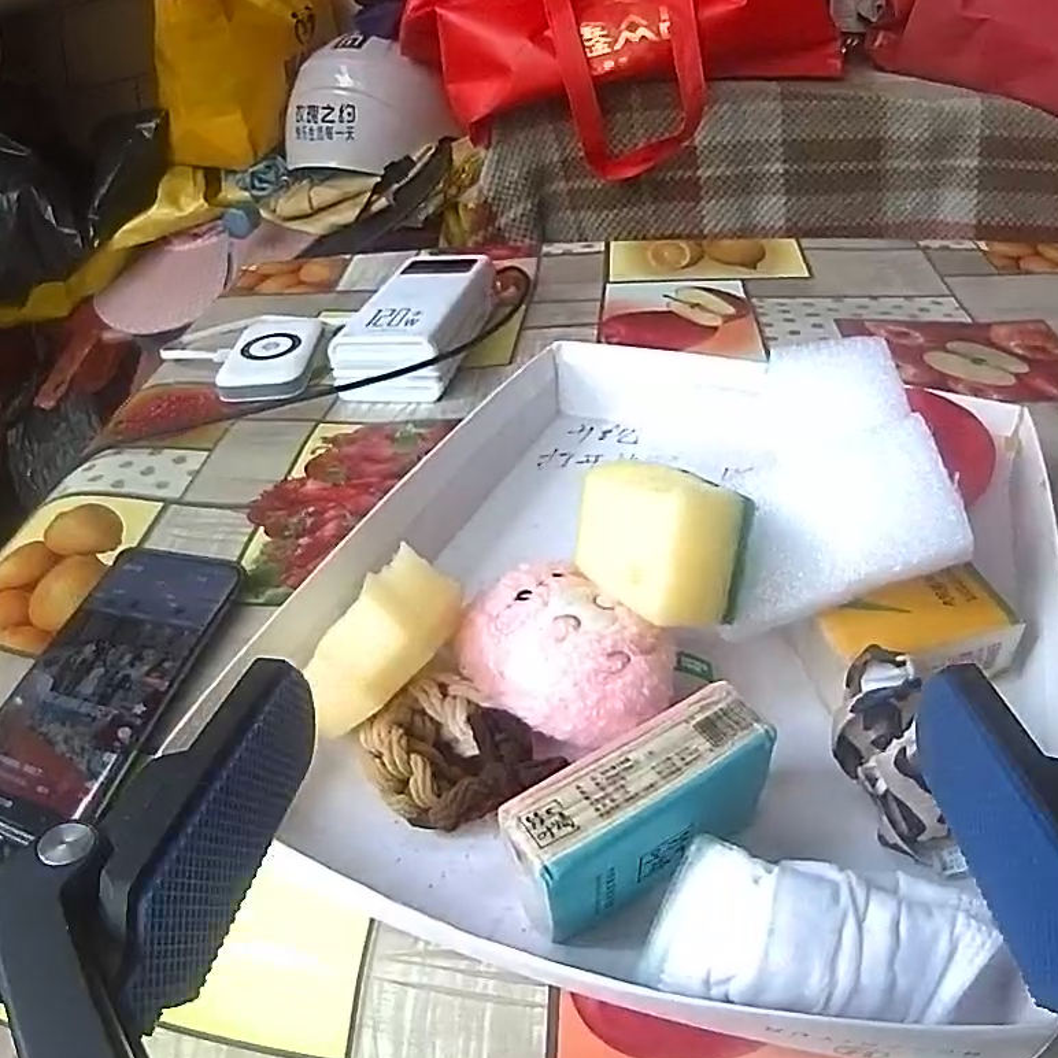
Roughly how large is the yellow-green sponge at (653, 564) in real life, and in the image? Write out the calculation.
Real size ~ 4.7 cm
Edges: (644, 620), (671, 467)
Size in pixels = sqrt((671 - 644)**2 + (620 - 467)**2) = 155 px
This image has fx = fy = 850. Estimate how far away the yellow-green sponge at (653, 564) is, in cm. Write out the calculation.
Depth = focal length * real size / size in pixels = 850 * 4.7 / 155 = 25.8 cm
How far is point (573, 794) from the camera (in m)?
0.19
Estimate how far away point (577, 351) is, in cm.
43.6
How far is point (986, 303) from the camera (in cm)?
57.9
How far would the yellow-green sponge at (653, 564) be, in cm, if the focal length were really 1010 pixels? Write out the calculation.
Depth = focal length * real size / size in pixels = 1010 * 4.7 / 155 = 30.6 cm
